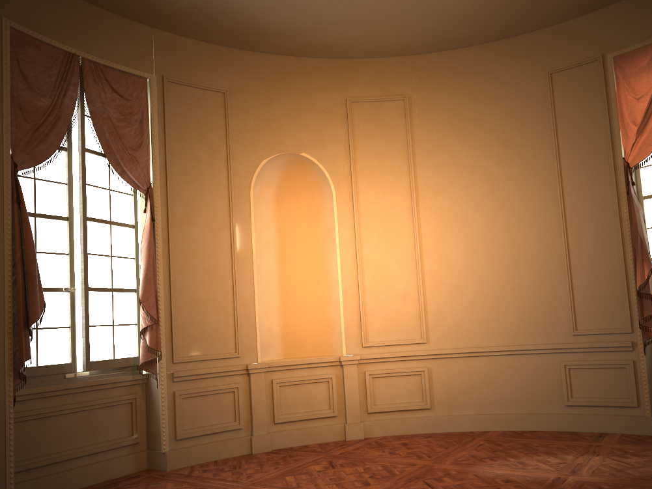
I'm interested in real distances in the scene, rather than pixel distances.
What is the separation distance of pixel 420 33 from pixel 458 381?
12.4 feet

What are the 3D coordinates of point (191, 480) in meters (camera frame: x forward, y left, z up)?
(4.87, 1.14, -2.00)

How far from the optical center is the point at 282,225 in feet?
22.1

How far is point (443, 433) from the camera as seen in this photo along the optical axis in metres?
6.05

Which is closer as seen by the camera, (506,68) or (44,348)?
(44,348)

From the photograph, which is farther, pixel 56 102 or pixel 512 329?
pixel 512 329

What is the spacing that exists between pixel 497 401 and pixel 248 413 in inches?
104

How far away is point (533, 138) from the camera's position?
6167 mm

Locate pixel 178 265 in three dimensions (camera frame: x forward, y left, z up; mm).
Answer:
(5671, 1430, -205)

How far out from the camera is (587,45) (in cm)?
593

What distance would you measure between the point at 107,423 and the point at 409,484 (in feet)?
9.02

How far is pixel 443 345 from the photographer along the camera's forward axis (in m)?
6.24

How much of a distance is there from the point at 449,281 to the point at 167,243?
9.82 feet

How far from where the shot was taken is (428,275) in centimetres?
636

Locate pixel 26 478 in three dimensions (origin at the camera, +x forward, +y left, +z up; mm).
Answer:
(4575, 2348, -1836)

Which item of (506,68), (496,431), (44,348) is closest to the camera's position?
(44,348)

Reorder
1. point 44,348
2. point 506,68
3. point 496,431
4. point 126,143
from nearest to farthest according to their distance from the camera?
point 44,348
point 126,143
point 496,431
point 506,68

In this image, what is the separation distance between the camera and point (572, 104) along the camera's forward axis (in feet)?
19.6

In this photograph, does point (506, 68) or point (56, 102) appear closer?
point (56, 102)

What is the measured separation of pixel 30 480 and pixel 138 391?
1158mm

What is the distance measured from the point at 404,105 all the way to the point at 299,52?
4.30 feet

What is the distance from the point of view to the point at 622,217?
18.3 ft

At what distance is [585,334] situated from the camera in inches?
224
